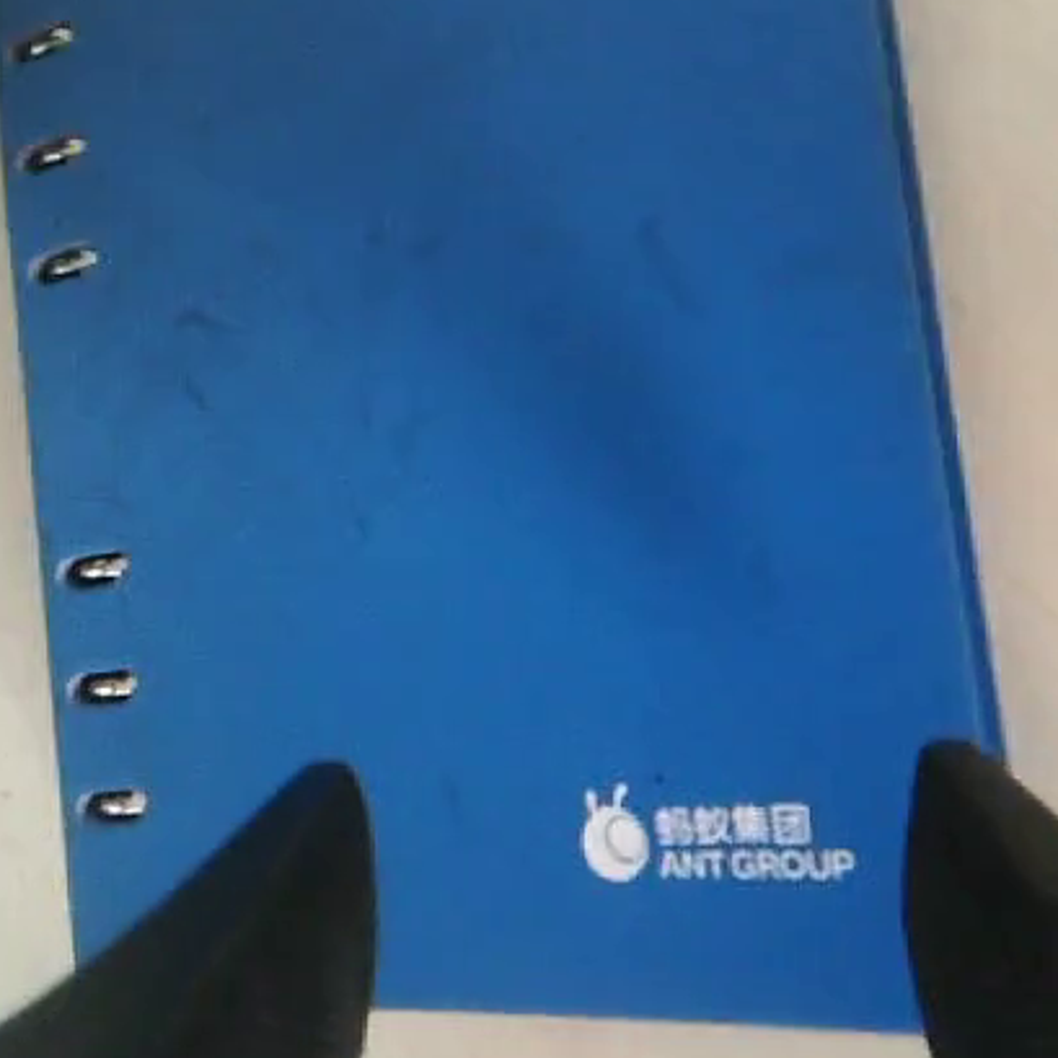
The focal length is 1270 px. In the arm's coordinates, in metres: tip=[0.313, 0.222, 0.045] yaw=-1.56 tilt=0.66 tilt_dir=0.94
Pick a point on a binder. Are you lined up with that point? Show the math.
Binder: pixel (474, 456)
Where the gripper would land if lowered vertically: (773, 782)
Gap right in the image ≈ -0.045 m
Gap up in the image ≈ 0.039 m
Image right, in the arm's axes = (cos(yaw), sin(yaw)) = (cos(-1.56), sin(-1.56)) = (0.011, -1.000)
Image up, in the arm's axes = (-sin(yaw), cos(yaw)) = (1.000, 0.011)
Move = gap right * image right + gap up * image up = -0.045 * (0.011, -1.000) + 0.039 * (1.000, 0.011) = (0.039, 0.045) m
Goal = tip + move = (0.313, 0.222) + (0.039, 0.045) = (0.352, 0.267) m
Distance to move = sqrt(0.039^2 + 0.045^2) = 0.060 m
Lined up (within 0.02 m)? 0.060 >= 0.02, so no
